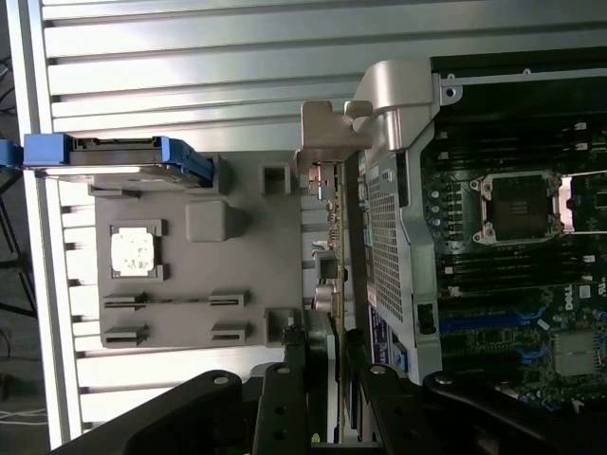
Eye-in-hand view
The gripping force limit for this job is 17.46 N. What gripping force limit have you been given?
17.46 N
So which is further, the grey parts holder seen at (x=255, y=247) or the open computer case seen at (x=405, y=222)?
My answer is the grey parts holder.
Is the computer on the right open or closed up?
It is open, with its circuit board exposed.
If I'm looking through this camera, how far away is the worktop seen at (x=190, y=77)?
About 40.1 centimetres.
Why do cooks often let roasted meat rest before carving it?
Resting helps the meat hold on to its juices when it is cut.
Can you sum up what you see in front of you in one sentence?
My dark gripper is at a circuit card seen edge-on, between a grey parts holder on a slatted metal surface and an open computer with its motherboard showing.
